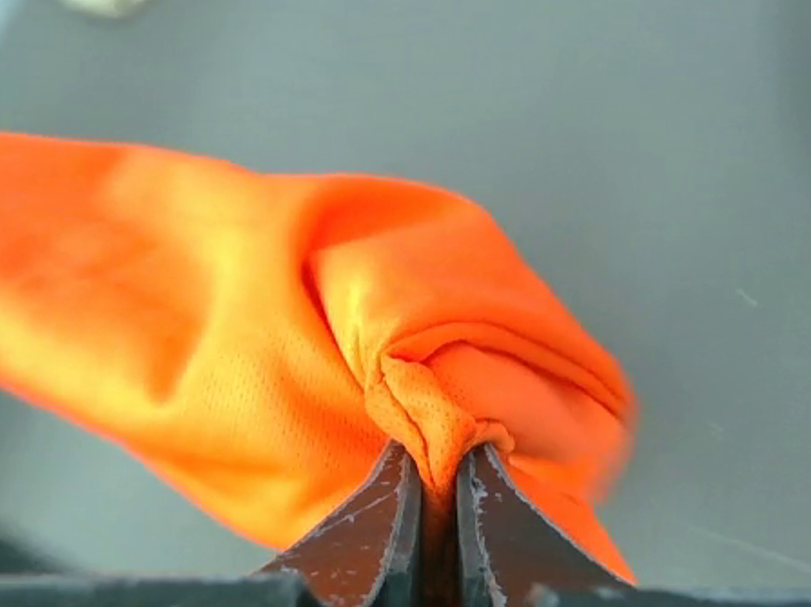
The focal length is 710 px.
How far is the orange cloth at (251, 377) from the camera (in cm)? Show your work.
Actual size ≈ 9.1 cm
Edge pixels: (232, 525), (278, 177)
Size in pixels = √((278 - 232)² + (525 - 177)²) = 351 px
Distance = focal length × actual size / size in pixels = 710 × 9.1 / 351 = 18.4 cm
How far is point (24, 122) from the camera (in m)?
0.660
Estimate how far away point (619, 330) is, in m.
0.463
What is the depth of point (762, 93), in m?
0.481
